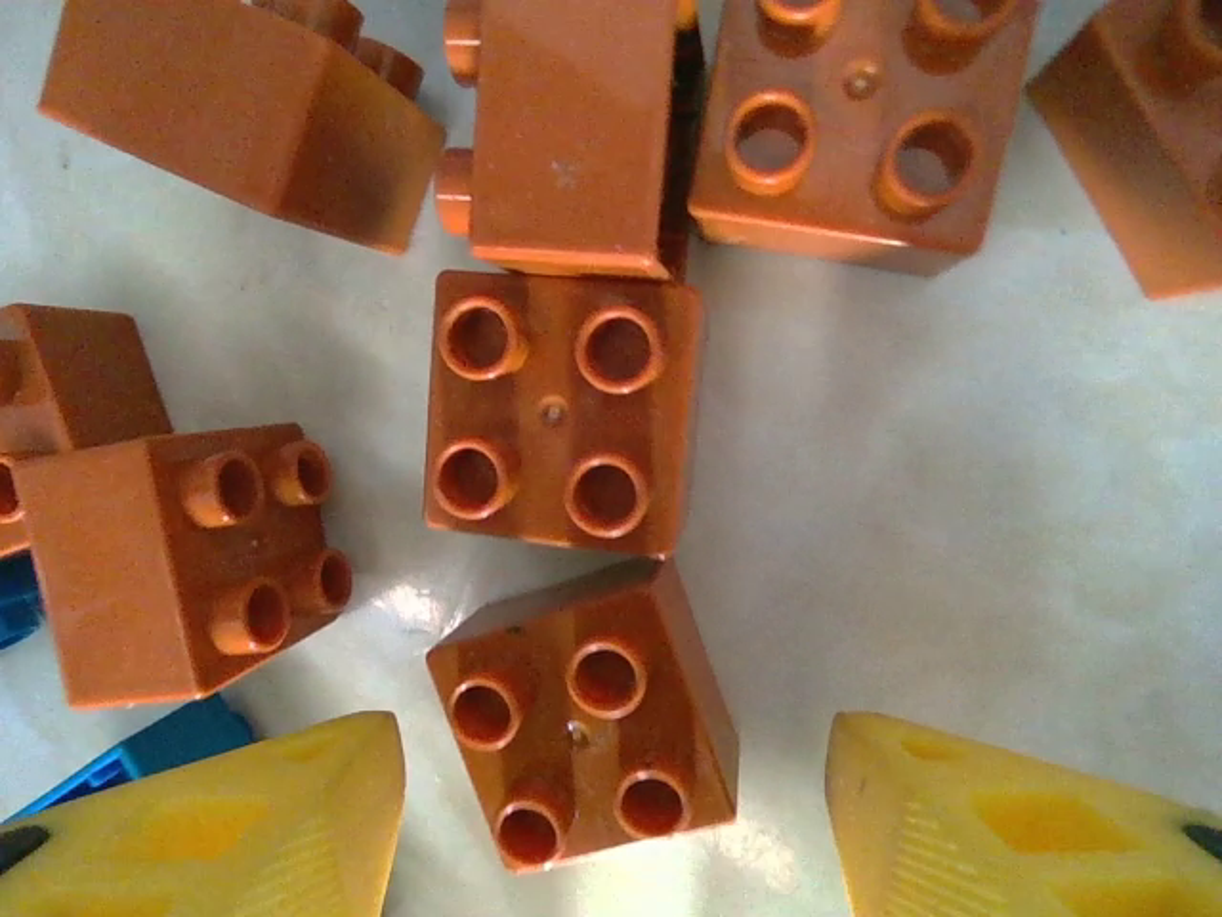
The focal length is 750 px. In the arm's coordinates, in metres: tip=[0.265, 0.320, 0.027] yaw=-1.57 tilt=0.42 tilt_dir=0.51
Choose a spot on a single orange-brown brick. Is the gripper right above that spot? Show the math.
Single orange-brown brick: pixel (583, 717)
Spot straight below the gripper: (616, 750)
Error right in the image ~ -0.004 m
Error up in the image ~ 0.004 m
Image right, in the arm's axes = (cos(yaw), sin(yaw)) = (cos(-1.57), sin(-1.57)) = (0.001, -1.000)
Image up, in the arm's axes = (-sin(yaw), cos(yaw)) = (1.000, 0.001)
Move = error right * image right + error up * image up = -0.004 * (0.001, -1.000) + 0.004 * (1.000, 0.001) = (0.004, 0.004) m
New position = tip + move = (0.265, 0.320) + (0.004, 0.004) = (0.269, 0.324) m
Length of the move = sqrt(0.004**2 + 0.004**2) = 0.006 m
Lined up (within 0.02 m)? 0.006 < 0.02, so yes
